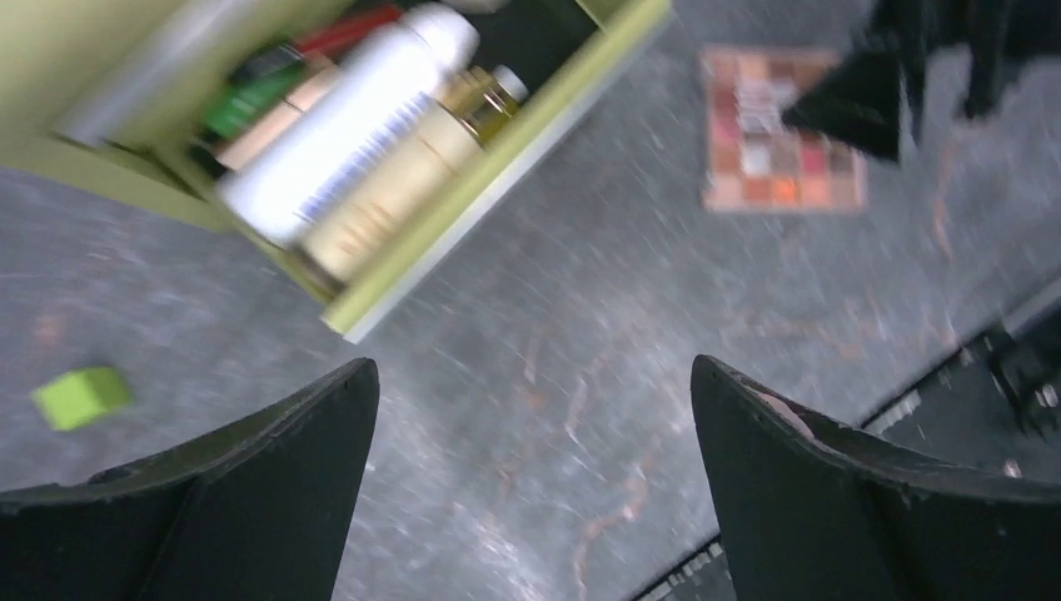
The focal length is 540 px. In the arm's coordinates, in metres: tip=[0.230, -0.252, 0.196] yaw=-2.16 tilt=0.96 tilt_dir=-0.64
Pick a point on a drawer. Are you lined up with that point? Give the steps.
Drawer: pixel (79, 43)
Where the gripper would land if it went straight down: (511, 355)
Offset right in the picture ≈ -0.123 m
Offset up in the picture ≈ 0.090 m
Picture right, in the arm's axes = (cos(yaw), sin(yaw)) = (cos(-2.16), sin(-2.16)) = (-0.556, -0.831)
Picture up, in the arm's axes = (-sin(yaw), cos(yaw)) = (0.831, -0.556)
Move = offset right × picture right + offset up × picture up = -0.123 × (-0.556, -0.831) + 0.090 × (0.831, -0.556) = (0.143, 0.052) m
Goal = tip + move = (0.230, -0.252) + (0.143, 0.052) = (0.373, -0.200) m
Length of the move = √(0.143² + 0.052²) = 0.152 m
Lined up (within 0.02 m)? 0.152 ≥ 0.02, so no
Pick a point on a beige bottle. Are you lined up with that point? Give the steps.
Beige bottle: pixel (466, 119)
Where the gripper would land if it went straight down: (511, 355)
Offset right in the picture ≈ -0.025 m
Offset up in the picture ≈ 0.126 m
Picture right, in the arm's axes = (cos(yaw), sin(yaw)) = (cos(-2.16), sin(-2.16)) = (-0.556, -0.831)
Picture up, in the arm's axes = (-sin(yaw), cos(yaw)) = (0.831, -0.556)
Move = offset right × picture right + offset up × picture up = -0.025 × (-0.556, -0.831) + 0.126 × (0.831, -0.556) = (0.119, -0.049) m
Goal = tip + move = (0.230, -0.252) + (0.119, -0.049) = (0.349, -0.301) m
Length of the move = √(0.119² + (-0.049)²) = 0.129 m
Lined up (within 0.02 m)? 0.129 ≥ 0.02, so no
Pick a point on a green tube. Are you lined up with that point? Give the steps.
Green tube: pixel (248, 99)
Where the gripper would land if it went straight down: (511, 355)
Offset right in the picture ≈ -0.139 m
Offset up in the picture ≈ 0.136 m
Picture right, in the arm's axes = (cos(yaw), sin(yaw)) = (cos(-2.16), sin(-2.16)) = (-0.556, -0.831)
Picture up, in the arm's axes = (-sin(yaw), cos(yaw)) = (0.831, -0.556)
Move = offset right × picture right + offset up × picture up = -0.139 × (-0.556, -0.831) + 0.136 × (0.831, -0.556) = (0.190, 0.040) m
Goal = tip + move = (0.230, -0.252) + (0.190, 0.040) = (0.420, -0.212) m
Length of the move = √(0.190² + 0.040²) = 0.194 m
Lined up (within 0.02 m)? 0.194 ≥ 0.02, so no
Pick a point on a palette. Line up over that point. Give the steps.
Palette: pixel (782, 169)
Where the gripper would land if it went straight down: (511, 355)
Offset right in the picture ≈ 0.174 m
Offset up in the picture ≈ 0.118 m
Picture right, in the arm's axes = (cos(yaw), sin(yaw)) = (cos(-2.16), sin(-2.16)) = (-0.556, -0.831)
Picture up, in the arm's axes = (-sin(yaw), cos(yaw)) = (0.831, -0.556)
Move = offset right × picture right + offset up × picture up = 0.174 × (-0.556, -0.831) + 0.118 × (0.831, -0.556) = (0.001, -0.210) m
Goal = tip + move = (0.230, -0.252) + (0.001, -0.210) = (0.231, -0.462) m
Length of the move = √(0.001² + (-0.210)²) = 0.210 m
Lined up to begin with (within 0.02 m)? 0.210 ≥ 0.02, so no
